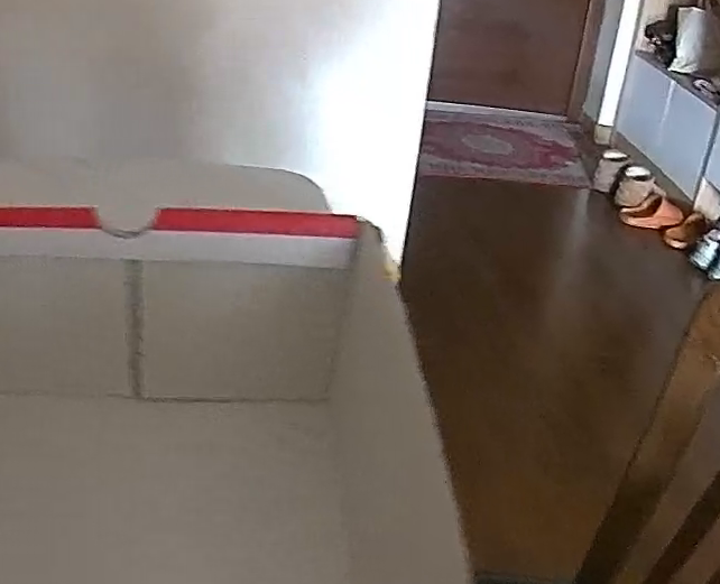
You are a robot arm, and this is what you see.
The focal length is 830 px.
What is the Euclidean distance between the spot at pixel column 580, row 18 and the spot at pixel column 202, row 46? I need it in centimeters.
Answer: Looks like 214.8 centimeters.
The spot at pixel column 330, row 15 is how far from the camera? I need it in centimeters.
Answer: The depth is 130.9 centimeters.
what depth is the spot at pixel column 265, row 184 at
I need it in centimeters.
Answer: Looks like 64.9 centimeters.
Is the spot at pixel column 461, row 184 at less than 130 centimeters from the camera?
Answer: no
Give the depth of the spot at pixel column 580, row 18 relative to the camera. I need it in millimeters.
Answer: Its depth is about 3025 millimeters.
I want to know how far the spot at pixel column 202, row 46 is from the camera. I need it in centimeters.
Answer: 129.9 centimeters from the camera.
